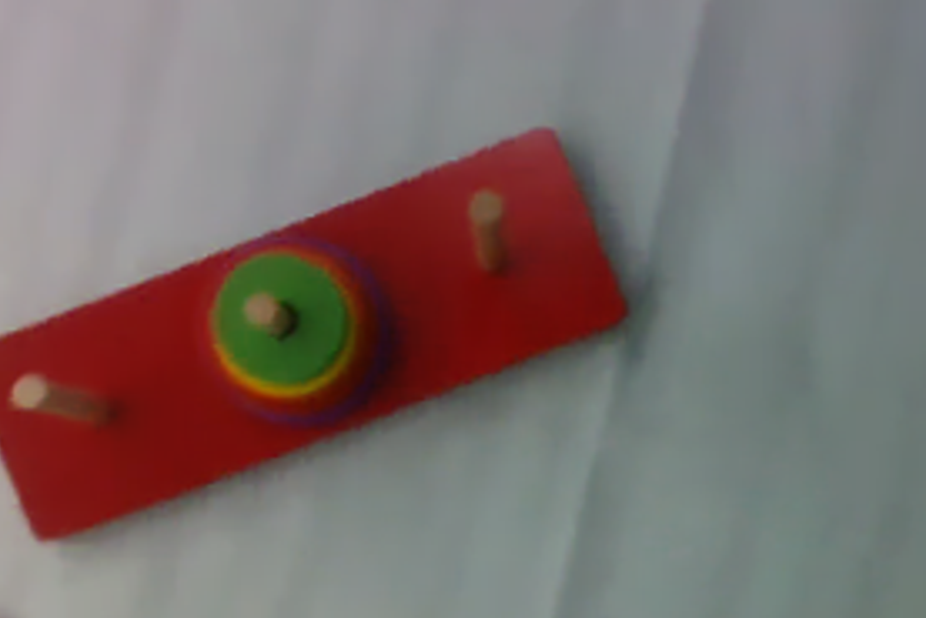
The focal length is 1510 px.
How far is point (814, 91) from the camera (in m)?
0.434
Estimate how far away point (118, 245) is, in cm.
43.0
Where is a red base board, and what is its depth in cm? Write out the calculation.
Location: (122, 349)
Edge pixels: (0, 451), (589, 223)
Size in pixels = sqrt((589 - 0)^2 + (451 - 223)^2) = 632 px
True size ≈ 17.5 cm
Depth = focal length * true size / size in pixels = 1510 * 17.5 / 632 = 41.8 cm
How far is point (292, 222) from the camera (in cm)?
43.1
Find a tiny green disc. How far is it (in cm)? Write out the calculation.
Location: (285, 362)
Edge pixels: (233, 271), (327, 365)
Size in pixels = sqrt((327 - 233)^2 + (365 - 271)^2) = 133 px
True size ≈ 3.4 cm
Depth = focal length * true size / size in pixels = 1510 * 3.4 / 133 = 38.6 cm
